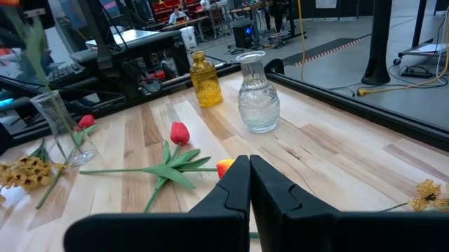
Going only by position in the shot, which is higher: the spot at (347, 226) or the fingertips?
the fingertips
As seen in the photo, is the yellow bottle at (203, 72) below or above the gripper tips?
above
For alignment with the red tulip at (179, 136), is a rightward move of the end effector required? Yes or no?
no
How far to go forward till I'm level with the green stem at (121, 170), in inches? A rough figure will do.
10 inches
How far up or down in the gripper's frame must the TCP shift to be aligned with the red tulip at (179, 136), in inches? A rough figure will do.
down: 4 inches
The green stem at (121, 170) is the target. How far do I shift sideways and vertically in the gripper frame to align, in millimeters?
left: 198 millimeters / down: 153 millimeters
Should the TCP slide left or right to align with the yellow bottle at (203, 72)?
left
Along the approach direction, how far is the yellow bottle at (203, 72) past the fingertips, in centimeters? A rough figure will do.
44 centimeters
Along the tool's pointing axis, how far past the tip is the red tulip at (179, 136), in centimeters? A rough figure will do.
28 centimeters
